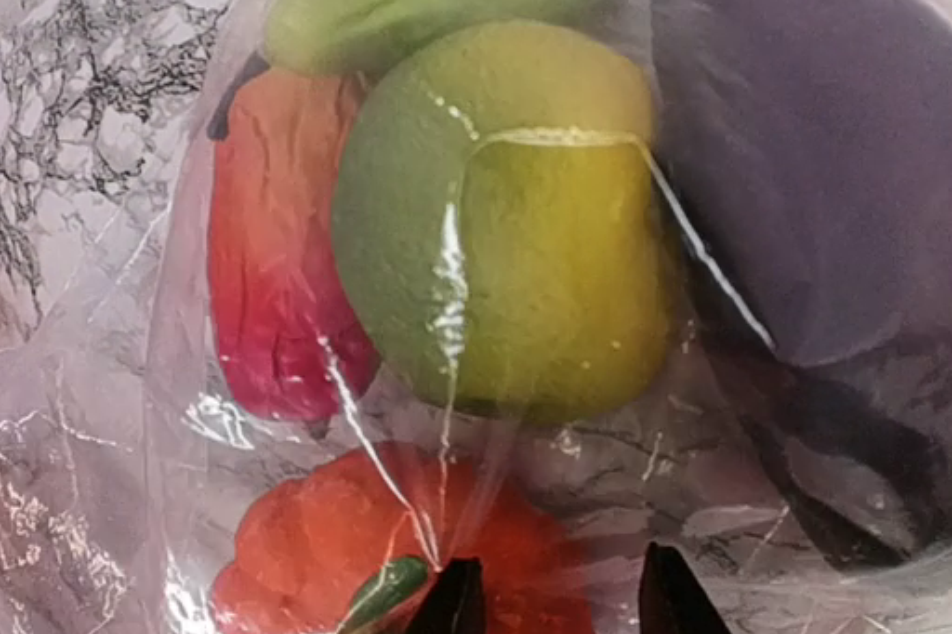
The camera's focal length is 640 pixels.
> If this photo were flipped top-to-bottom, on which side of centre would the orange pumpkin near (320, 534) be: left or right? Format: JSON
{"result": "left"}
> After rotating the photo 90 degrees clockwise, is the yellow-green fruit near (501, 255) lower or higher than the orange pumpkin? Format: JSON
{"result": "lower"}
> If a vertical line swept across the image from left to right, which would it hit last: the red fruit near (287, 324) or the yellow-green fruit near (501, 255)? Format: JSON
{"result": "the yellow-green fruit"}
